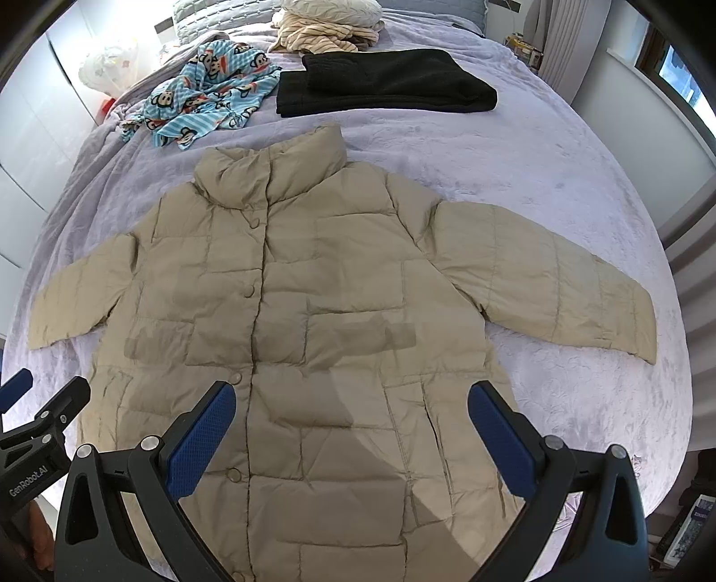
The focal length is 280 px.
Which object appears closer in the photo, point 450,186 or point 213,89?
point 450,186

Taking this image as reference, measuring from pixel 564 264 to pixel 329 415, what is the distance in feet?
1.133

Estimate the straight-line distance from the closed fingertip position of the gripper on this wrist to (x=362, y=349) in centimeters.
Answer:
14.4

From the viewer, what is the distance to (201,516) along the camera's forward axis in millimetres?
195

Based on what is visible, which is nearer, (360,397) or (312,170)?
(360,397)

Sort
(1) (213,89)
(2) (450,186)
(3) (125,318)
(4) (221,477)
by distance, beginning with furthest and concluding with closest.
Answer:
(1) (213,89), (2) (450,186), (3) (125,318), (4) (221,477)

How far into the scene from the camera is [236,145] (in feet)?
1.357

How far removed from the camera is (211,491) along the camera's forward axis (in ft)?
0.687

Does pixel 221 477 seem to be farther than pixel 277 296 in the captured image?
No

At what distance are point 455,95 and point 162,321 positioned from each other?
0.678 m

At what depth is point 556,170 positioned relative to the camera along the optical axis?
390 mm

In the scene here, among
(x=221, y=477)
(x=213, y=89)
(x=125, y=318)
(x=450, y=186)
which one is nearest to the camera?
(x=221, y=477)

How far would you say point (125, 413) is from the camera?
9.32 inches

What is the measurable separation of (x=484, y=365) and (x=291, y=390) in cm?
19.6

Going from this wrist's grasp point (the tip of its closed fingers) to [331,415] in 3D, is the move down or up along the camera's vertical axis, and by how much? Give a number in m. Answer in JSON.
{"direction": "down", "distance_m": 0.065}

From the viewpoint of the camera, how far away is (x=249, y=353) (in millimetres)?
276

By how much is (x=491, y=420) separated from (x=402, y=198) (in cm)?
31.0

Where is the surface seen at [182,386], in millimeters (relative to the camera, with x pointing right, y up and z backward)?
(-187, -87, -257)

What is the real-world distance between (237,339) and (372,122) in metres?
0.433

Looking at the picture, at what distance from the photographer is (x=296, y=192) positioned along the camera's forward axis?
341 millimetres

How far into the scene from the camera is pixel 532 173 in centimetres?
38.4

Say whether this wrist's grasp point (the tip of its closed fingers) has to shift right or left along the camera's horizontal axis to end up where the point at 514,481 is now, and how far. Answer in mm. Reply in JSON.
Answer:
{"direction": "right", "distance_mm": 47}

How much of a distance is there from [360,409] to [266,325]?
0.430ft

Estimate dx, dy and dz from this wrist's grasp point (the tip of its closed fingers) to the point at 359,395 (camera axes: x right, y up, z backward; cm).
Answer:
(0.6, -4.7, -12.6)

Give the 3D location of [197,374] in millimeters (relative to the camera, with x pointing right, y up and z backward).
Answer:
(-169, -74, -265)

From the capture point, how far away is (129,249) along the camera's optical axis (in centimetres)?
32.4

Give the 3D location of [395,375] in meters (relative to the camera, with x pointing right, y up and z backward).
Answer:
(0.042, -0.066, -0.262)
